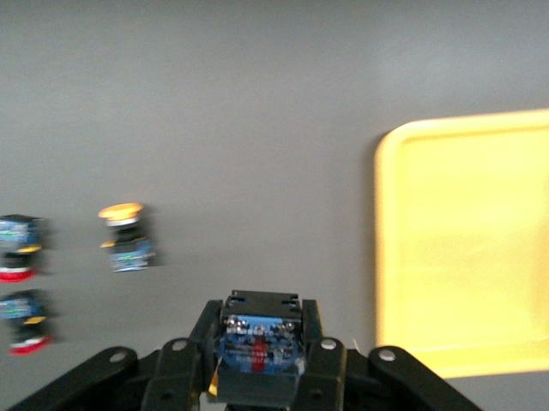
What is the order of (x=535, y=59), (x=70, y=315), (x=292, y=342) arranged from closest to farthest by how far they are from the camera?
(x=292, y=342), (x=535, y=59), (x=70, y=315)

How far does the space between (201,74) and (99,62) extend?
114mm

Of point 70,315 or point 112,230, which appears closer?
point 112,230

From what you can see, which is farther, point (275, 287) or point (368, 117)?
point (275, 287)

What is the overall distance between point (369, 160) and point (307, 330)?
0.979 ft

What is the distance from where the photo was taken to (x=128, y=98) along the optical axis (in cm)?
37.5

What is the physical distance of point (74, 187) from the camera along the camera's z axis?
40.0 centimetres

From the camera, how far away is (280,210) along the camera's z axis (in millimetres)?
408

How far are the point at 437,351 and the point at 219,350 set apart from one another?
0.420 meters

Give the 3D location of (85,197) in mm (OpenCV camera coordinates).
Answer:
(-235, -11, 404)

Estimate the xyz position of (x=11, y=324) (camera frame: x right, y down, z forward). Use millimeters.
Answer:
(-333, 149, 413)

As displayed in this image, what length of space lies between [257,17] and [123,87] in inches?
6.63

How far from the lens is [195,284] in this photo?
0.432 metres

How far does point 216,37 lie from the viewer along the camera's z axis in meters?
0.361

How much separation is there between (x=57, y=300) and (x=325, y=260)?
0.358 m

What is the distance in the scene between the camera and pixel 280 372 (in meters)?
0.134

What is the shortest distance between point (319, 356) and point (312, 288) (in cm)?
32.9

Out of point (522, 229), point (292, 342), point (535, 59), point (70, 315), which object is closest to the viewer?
point (292, 342)

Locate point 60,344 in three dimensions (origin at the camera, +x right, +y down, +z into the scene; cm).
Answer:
(-29.8, 19.0, 45.2)

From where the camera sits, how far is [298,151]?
1.282ft

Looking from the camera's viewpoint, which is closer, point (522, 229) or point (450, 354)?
point (522, 229)

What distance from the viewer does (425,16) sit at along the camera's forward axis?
1.167ft

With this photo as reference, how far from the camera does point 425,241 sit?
41.4cm
